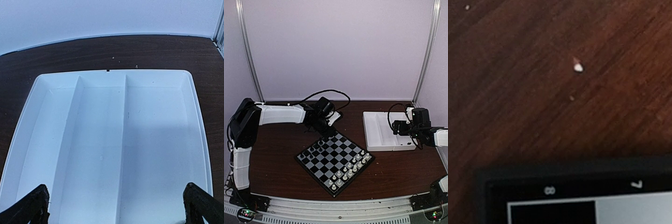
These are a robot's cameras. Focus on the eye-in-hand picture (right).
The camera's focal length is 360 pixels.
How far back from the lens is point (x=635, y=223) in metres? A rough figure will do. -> roughly 0.12 meters
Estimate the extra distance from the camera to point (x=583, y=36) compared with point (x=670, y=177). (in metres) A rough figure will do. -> roughly 0.04 meters
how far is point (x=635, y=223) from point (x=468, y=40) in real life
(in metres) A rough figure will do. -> roughly 0.12 meters
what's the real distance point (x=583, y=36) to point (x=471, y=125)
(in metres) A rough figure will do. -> roughly 0.06 meters
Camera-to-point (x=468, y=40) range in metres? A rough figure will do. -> roughly 0.17 meters
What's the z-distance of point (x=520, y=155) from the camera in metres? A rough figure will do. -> roughly 0.15 meters
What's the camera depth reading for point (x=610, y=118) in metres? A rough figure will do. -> roughly 0.15 meters
